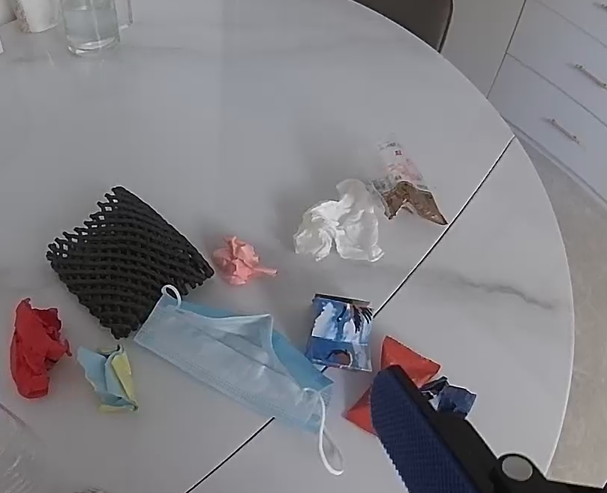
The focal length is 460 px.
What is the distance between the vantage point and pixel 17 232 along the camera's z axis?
40.1 centimetres

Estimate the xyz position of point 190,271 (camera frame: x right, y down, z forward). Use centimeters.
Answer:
(-9.7, 2.2, 39.3)

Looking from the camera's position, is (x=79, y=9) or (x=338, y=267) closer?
(x=338, y=267)

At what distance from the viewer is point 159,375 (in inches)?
13.90

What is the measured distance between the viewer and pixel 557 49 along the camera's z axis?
64.39 inches

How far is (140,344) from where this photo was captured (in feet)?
1.195

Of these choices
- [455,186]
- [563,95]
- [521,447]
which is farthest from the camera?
[563,95]

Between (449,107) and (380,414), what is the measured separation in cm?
63.3

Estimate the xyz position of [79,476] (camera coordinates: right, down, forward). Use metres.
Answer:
(-0.159, 0.177, 0.289)

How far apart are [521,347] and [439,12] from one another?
0.628 metres

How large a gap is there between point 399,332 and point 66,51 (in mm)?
614

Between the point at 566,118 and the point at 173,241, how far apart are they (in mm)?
2002

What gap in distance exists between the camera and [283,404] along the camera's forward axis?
1.180 feet

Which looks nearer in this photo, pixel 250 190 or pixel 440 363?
pixel 440 363

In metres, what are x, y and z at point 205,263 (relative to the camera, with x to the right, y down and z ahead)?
(-0.087, 0.015, 0.404)

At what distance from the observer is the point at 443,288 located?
0.460m

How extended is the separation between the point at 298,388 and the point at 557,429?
0.910 feet

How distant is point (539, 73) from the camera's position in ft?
5.769

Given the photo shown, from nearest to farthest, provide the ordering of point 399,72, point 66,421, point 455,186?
point 66,421
point 455,186
point 399,72

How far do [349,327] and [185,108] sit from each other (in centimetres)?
35.0

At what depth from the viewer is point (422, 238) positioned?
493 mm

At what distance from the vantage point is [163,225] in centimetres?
41.1

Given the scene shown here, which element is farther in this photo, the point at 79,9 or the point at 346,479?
the point at 79,9
